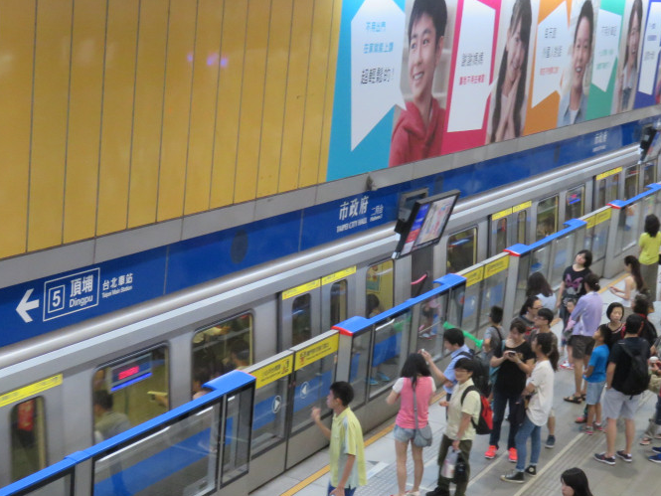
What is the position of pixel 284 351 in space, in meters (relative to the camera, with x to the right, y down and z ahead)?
(-0.41, 0.92, 9.44)

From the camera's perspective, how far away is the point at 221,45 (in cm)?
863

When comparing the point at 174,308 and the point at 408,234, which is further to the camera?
the point at 408,234

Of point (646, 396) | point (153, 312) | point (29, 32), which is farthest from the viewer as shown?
point (646, 396)

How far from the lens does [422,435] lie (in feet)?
27.2

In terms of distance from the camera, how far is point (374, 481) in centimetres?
900

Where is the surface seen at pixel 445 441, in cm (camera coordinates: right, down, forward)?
(92, 155, 842)

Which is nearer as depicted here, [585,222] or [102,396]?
[102,396]

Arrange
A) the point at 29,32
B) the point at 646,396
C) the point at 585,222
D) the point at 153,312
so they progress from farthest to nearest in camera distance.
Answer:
the point at 585,222 > the point at 646,396 > the point at 153,312 > the point at 29,32

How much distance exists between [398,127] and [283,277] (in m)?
2.72

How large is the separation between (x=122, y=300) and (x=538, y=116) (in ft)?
29.4

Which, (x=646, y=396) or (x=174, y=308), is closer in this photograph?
(x=174, y=308)

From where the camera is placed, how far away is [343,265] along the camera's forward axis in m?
11.1

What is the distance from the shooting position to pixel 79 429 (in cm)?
759

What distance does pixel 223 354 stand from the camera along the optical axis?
9.20 meters

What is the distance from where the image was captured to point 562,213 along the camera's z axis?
17140 millimetres

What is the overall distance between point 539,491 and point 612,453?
1.02 m

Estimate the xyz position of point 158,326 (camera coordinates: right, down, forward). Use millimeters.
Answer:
(-1342, 615, 8345)

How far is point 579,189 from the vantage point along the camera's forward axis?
17911 millimetres

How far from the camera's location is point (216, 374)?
910 cm

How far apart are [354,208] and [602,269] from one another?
21.4 ft

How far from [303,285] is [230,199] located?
1515 mm

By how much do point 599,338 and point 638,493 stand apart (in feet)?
4.71
